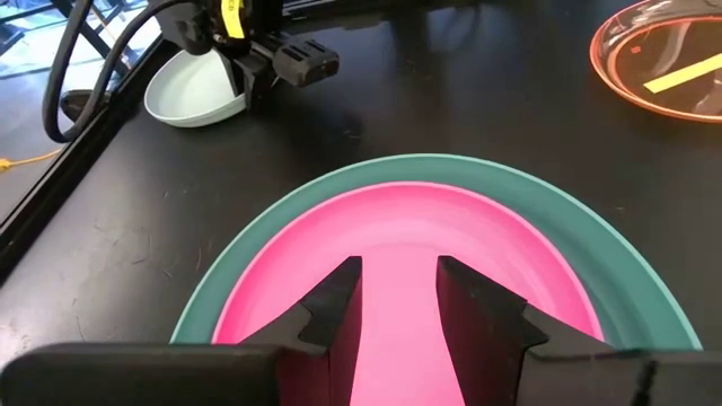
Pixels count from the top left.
Prompt: The pink plate seen at (399, 223) is how far from the camera? Roughly is fine. Answer in a sentence.
Response: I'd estimate 231 mm.

Prompt: How far left/right must the TCP travel to sit in line with the translucent orange dish seen at (656, 50)? Roughly is fine. Tell me briefly.
Response: Maybe 225 mm right.

Prompt: lateral offset of the pink plate seen at (399, 223) from the end effector's fingertips. Roughly is fine. Tell me briefly.
Response: 12 mm right, more or less.

Prompt: In gripper-forward terms, how far away is the translucent orange dish seen at (656, 50) from the tips? Roughly is fine. Tell me briefly.
Response: Approximately 222 mm.

